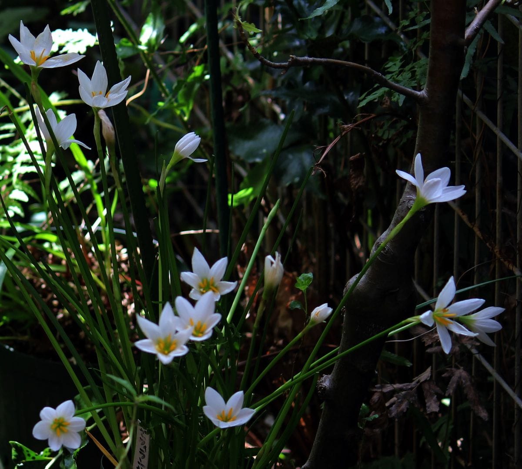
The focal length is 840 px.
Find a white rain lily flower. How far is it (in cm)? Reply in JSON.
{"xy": [449, 313], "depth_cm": 63.5}
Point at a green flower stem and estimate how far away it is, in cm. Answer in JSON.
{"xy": [326, 365], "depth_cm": 67.9}
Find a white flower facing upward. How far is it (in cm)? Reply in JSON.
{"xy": [40, 49], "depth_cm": 70.6}
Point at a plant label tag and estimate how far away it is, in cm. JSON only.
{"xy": [141, 449], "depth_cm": 71.6}
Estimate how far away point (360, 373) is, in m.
0.757
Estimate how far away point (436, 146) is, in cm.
71.5
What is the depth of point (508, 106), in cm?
89.8
